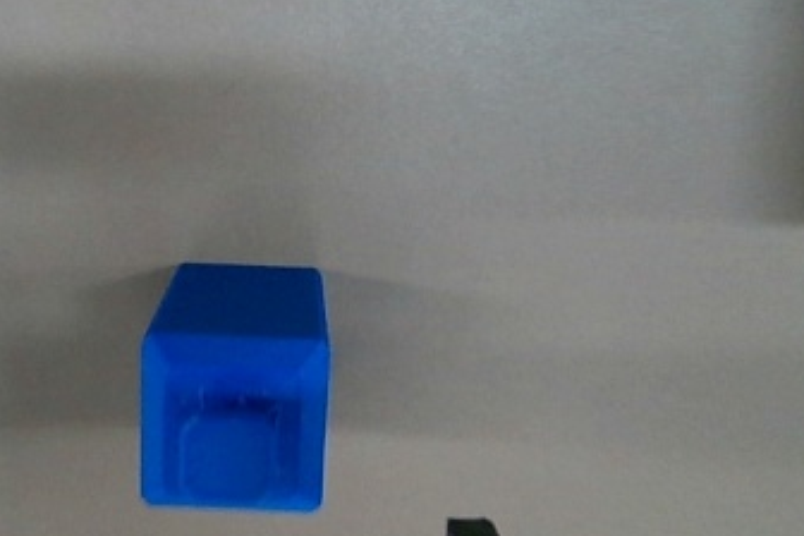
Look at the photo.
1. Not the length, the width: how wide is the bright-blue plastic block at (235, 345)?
4.6 centimetres
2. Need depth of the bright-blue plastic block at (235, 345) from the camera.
23.0 centimetres
